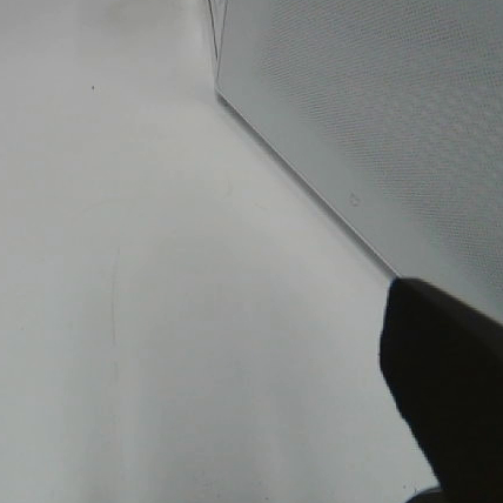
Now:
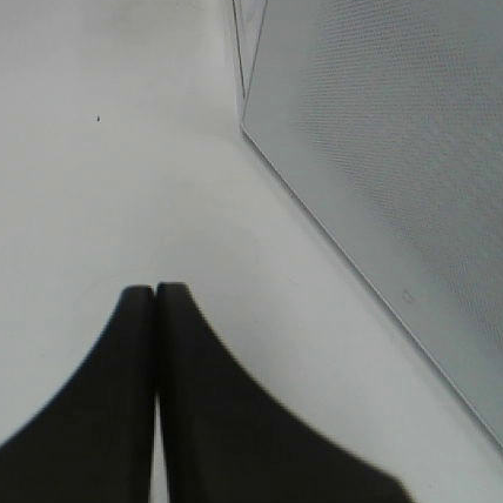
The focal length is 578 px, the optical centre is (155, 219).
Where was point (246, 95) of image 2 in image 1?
[219, 58]
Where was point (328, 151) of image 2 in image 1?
[285, 85]
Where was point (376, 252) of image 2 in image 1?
[328, 168]
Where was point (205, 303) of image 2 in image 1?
[185, 221]
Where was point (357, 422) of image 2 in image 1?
[316, 306]
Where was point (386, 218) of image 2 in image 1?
[332, 131]
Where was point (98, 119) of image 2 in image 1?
[92, 87]
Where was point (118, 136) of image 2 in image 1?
[110, 100]
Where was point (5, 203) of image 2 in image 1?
[12, 148]
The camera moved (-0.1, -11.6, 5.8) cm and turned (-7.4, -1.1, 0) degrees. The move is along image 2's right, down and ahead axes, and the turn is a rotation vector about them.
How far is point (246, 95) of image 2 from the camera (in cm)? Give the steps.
In image 1: (219, 58)
Lens distortion: small
With the camera's turn undone = (219, 58) rotated by (7.4, 1.1, 0) degrees = (234, -26)
Parallax in y = -26 - 95 = -121 px
Pixels from centre = -26 - 219 = -245 px
Depth = (focal length * move down - pixels from centre * move ahead) / parallax = (578 * (-11.6) - (-245) * 5.8) / (-121) = (-6704.8 - (-1421)) / (-121) = -5283.8 / (-121) = 43.7 cm
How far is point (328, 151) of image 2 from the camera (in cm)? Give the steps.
In image 1: (285, 85)
Lens distortion: small
With the camera's turn undone = (285, 85) rotated by (7.4, 1.1, 0) degrees = (302, 3)
Parallax in y = 3 - 151 = -148 px
Pixels from centre = 3 - 219 = -216 px
Depth = (focal length * move down - pixels from centre * move ahead) / parallax = (578 * (-11.6) - (-216) * 5.8) / (-148) = (-6704.8 - (-1252.8)) / (-148) = -5452 / (-148) = 36.8 cm
